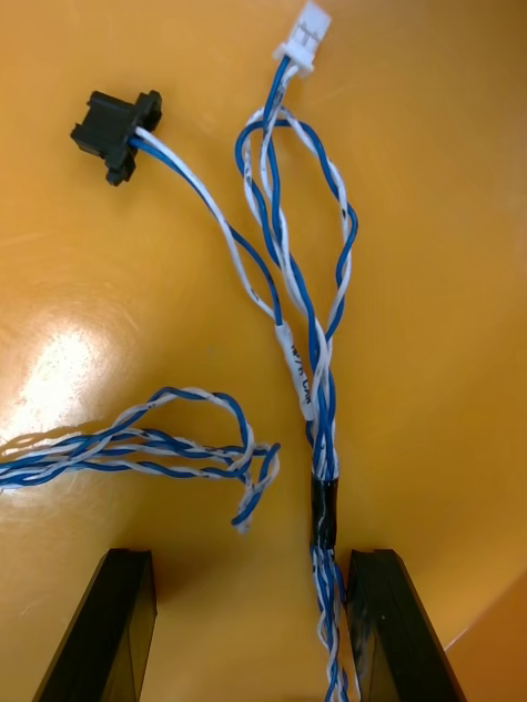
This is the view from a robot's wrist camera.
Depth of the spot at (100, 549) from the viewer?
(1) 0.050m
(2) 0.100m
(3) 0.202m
(2) 0.100m
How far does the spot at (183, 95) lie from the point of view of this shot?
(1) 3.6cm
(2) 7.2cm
(2) 7.2cm
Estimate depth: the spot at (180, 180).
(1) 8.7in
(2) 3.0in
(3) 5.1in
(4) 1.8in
(2) 3.0in
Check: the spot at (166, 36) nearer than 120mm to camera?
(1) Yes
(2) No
(1) Yes
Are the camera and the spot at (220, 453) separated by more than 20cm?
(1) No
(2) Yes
(1) No
